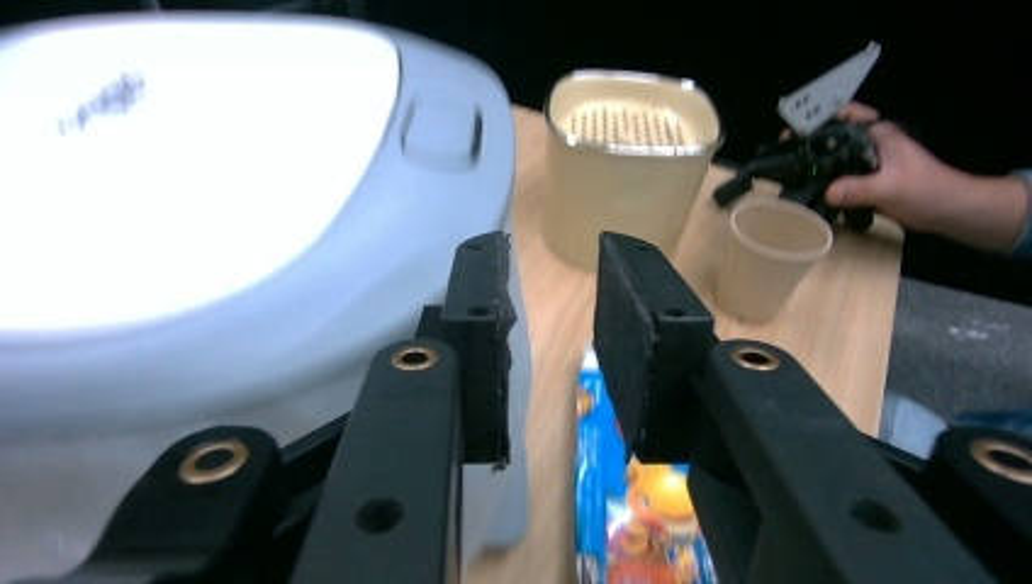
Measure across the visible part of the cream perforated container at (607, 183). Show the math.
True span ≈ 12.3 cm
Edge pixels: (550, 169), (705, 172)
Span in the image = √((705 - 550)² + (172 - 169)²) = 155 px
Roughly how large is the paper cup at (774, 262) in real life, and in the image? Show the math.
True span ≈ 9.4 cm
Edge pixels: (764, 318), (786, 204)
Span in the image = √((786 - 764)² + (318 - 204)²) = 116 px
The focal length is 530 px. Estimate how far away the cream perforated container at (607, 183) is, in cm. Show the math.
Distance = focal length · true span / span in the image = 530 · 12.3 / 155 = 42.1 cm
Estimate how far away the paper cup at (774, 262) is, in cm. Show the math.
Distance = focal length · true span / span in the image = 530 · 9.4 / 116 = 42.9 cm
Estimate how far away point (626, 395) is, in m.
0.093
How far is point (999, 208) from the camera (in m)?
0.435
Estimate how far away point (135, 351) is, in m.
0.097
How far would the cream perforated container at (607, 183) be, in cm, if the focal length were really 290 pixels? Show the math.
Distance = focal length · true span / span in the image = 290 · 12.3 / 155 = 23.0 cm
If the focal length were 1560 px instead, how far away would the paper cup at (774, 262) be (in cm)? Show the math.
Distance = focal length · true span / span in the image = 1560 · 9.4 / 116 = 126.4 cm
